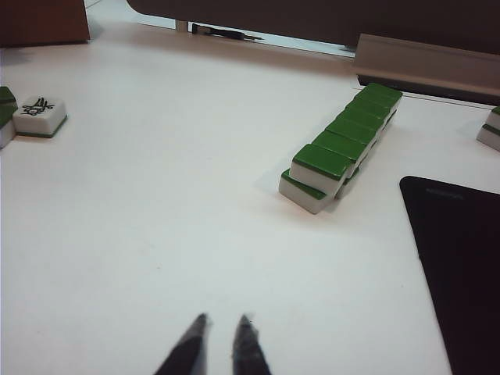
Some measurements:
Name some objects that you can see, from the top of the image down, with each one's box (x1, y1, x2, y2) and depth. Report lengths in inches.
1. brown box: [0, 0, 90, 47], 19.4 in
2. black pen: [191, 23, 262, 40], 26.2 in
3. black smartphone: [400, 177, 500, 375], 12.4 in

